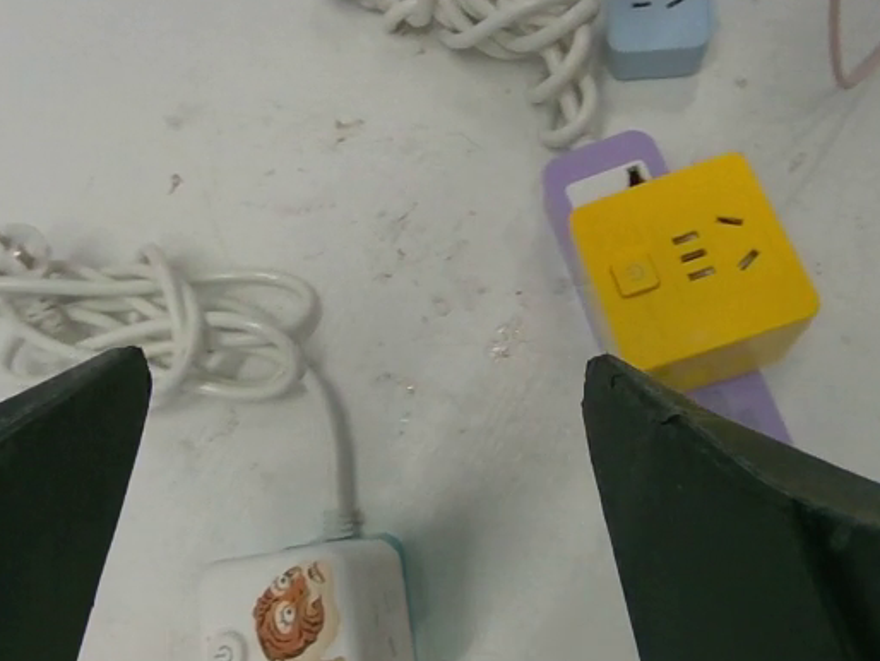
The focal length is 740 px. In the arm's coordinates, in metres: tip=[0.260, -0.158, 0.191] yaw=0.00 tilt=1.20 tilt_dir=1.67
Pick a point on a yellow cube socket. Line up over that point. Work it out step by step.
Yellow cube socket: pixel (702, 288)
Where the gripper would land: (483, 449)
Offset right in the image ≈ 0.080 m
Offset up in the image ≈ 0.039 m
Image right, in the arm's axes = (cos(yaw), sin(yaw)) = (cos(0.00), sin(0.00)) = (1.000, 0.000)
Image up, in the arm's axes = (-sin(yaw), cos(yaw)) = (0.000, 1.000)
Move = offset right × image right + offset up × image up = 0.080 × (1.000, 0.000) + 0.039 × (0.000, 1.000) = (0.080, 0.039) m
Target = tip + move = (0.260, -0.158) + (0.080, 0.039) = (0.340, -0.119) m
Distance to move = √(0.080² + 0.039²) = 0.089 m
Lined up to begin with (within 0.02 m)? 0.089 ≥ 0.02, so no
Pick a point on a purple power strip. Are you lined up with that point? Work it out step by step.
Purple power strip: pixel (742, 399)
Where the gripper would land: (483, 449)
Offset right in the image ≈ 0.099 m
Offset up in the image ≈ 0.014 m
Image right, in the arm's axes = (cos(yaw), sin(yaw)) = (cos(0.00), sin(0.00)) = (1.000, 0.000)
Image up, in the arm's axes = (-sin(yaw), cos(yaw)) = (0.000, 1.000)
Move = offset right × image right + offset up × image up = 0.099 × (1.000, 0.000) + 0.014 × (0.000, 1.000) = (0.099, 0.014) m
Target = tip + move = (0.260, -0.158) + (0.099, 0.014) = (0.359, -0.144) m
Distance to move = √(0.099² + 0.014²) = 0.100 m
Lined up (within 0.02 m)? 0.100 ≥ 0.02, so no
